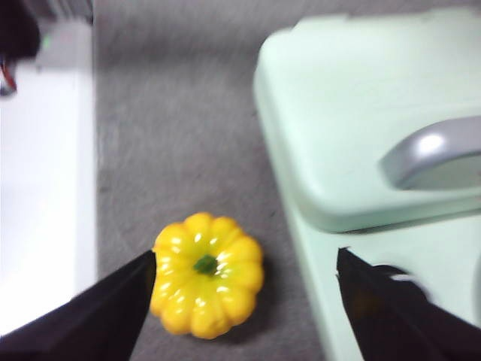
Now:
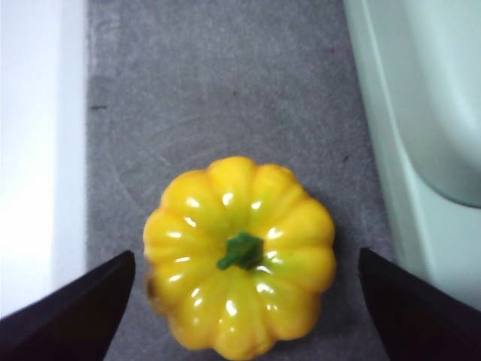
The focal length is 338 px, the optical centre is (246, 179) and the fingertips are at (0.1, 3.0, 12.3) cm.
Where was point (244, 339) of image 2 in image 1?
[209, 317]
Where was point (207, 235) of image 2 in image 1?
[185, 258]
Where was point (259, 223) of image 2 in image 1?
[217, 249]
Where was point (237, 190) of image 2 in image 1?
[202, 231]
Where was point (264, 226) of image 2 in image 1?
[220, 250]
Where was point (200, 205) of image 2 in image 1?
[180, 241]
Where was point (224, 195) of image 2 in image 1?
[194, 235]
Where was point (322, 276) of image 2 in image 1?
[256, 280]
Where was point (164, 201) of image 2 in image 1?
[158, 241]
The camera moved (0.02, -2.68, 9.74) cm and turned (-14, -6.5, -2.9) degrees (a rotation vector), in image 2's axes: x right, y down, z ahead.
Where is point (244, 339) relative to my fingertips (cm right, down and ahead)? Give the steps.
Match in image 1: (209, 317)
Lens distortion: small
With the camera's turn undone = (209, 317) rotated by (14, 6.5, 2.9) degrees = (244, 226)
Disparity in y = 226 - 339 = -113 px
Pixels from centre = 226 - 179 = 47 px
Depth = (focal length * move down - pixels from centre * move ahead) / disparity = (338 * (-2.68) - 47 * 9.74) / (-113) = (-905.84 - 457.78) / (-113) = -1363.62 / (-113) = 12.1 cm
Right of the camera = (x - centre x) * depth / focal length = (244 - 246) * 12.1 / 338 = -0.1 cm
Down from the camera = (y - centre y) * depth / focal length = (339 - 179) * 12.1 / 338 = 5.7 cm
Offset = (right, down, depth) - fingertips = (-0.1, 5.7, 12.1) - (0.1, 3.0, 12.3) = (-0.2, 2.7, -0.2) cm
Would closing now pinch that exact spot? no
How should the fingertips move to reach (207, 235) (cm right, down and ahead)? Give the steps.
Match in image 1: (185, 258)
Lens distortion: small
With the camera's turn undone = (185, 258) rotated by (14, 6.5, 2.9) degrees = (223, 171)
Disparity in y = 171 - 235 = -64 px
Pixels from centre = 171 - 179 = -8 px
Depth = (focal length * move down - pixels from centre * move ahead) / disparity = (338 * (-2.68) - (-8) * 9.74) / (-64) = (-905.84 - (-77.92)) / (-64) = -827.92 / (-64) = 12.9 cm
Right of the camera = (x - centre x) * depth / focal length = (207 - 246) * 12.9 / 338 = -1.5 cm
Down from the camera = (y - centre y) * depth / focal length = (235 - 179) * 12.9 / 338 = 2.1 cm
Offset = (right, down, depth) - fingertips = (-1.5, 2.1, 12.9) - (0.1, 3.0, 12.3) = (-1.6, -0.9, 0.6) cm
Would closing now pinch that exact spot? maybe
